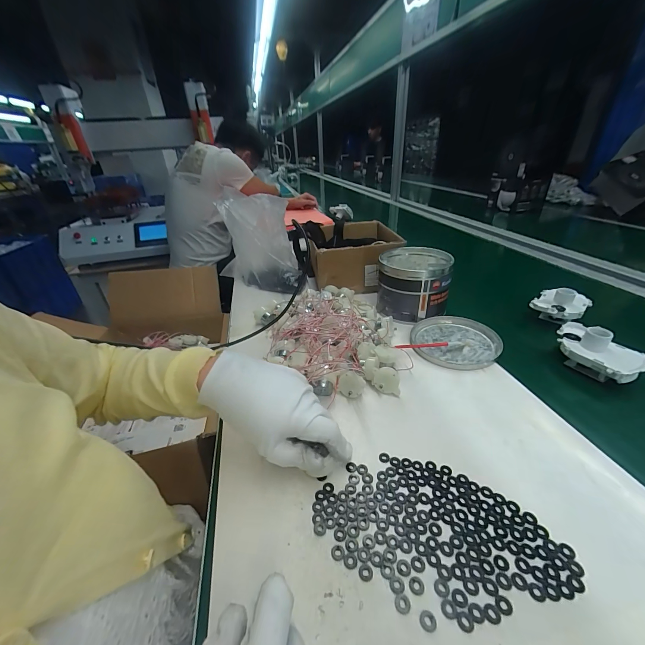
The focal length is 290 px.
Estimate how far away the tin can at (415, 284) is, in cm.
55.6
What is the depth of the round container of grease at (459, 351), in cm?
47.0
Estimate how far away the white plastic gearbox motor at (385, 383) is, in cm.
38.8
